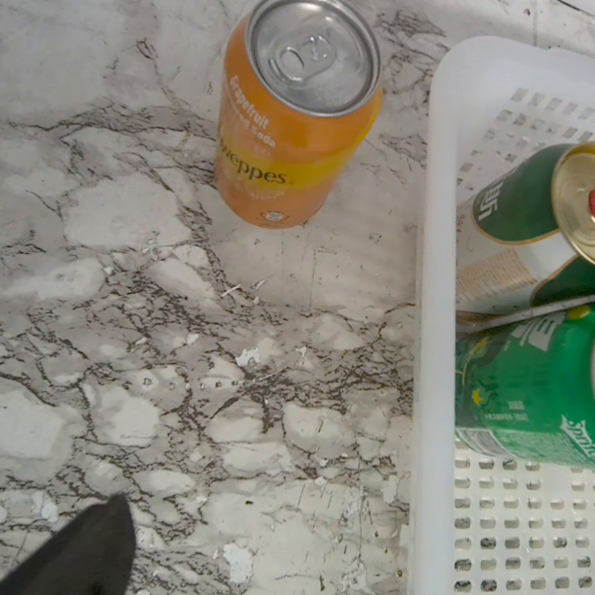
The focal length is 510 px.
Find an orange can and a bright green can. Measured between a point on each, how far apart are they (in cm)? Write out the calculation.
Orange can: pixel (301, 66), depth ~ 19.4 cm
Bright green can: pixel (574, 382), depth ~ 19.5 cm
Gap in the image plane ~ 15.3 cm
Depth gap = 19.5 - 19.4 = 0.1 cm
Distance = sqrt(gap in the image plane**2 + depth gap**2) = sqrt(15.3**2 + 0.1**2) = 15.3 cm
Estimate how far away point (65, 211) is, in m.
0.258
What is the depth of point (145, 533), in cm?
23.3
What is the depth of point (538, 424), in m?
0.212
